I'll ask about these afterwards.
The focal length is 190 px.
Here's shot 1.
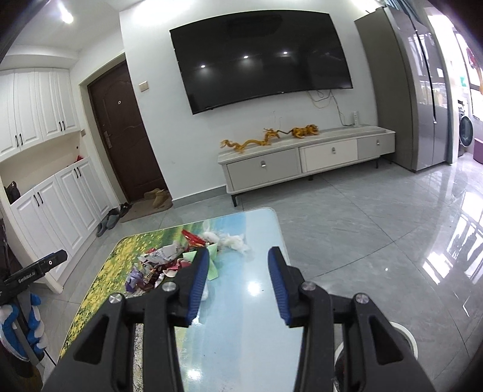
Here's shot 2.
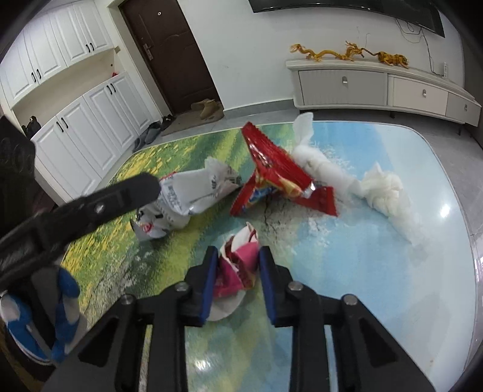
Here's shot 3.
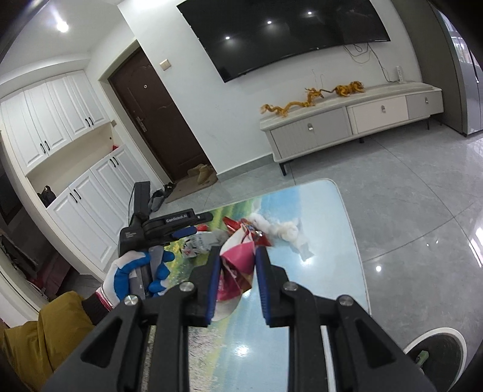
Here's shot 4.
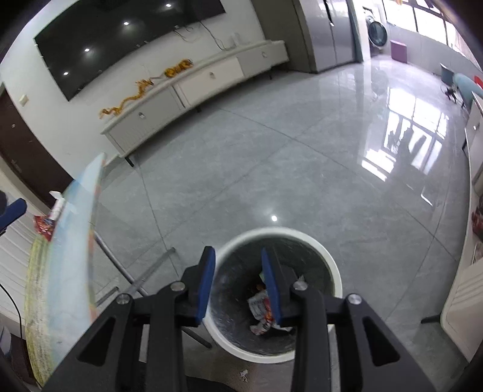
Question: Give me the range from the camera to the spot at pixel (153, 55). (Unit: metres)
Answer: 1.04 m

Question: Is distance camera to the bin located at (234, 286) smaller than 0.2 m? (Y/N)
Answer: N

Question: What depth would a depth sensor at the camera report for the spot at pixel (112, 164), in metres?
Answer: 1.42 m

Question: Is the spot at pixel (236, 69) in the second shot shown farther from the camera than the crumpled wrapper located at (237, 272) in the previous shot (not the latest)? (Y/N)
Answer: Y

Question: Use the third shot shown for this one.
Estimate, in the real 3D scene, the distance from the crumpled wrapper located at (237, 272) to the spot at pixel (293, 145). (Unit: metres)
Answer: 1.25 m

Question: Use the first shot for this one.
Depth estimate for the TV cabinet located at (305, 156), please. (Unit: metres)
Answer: 1.40 m

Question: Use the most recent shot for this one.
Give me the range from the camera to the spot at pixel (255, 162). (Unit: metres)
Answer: 0.85 m

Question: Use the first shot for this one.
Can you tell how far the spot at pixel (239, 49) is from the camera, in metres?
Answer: 1.13 m

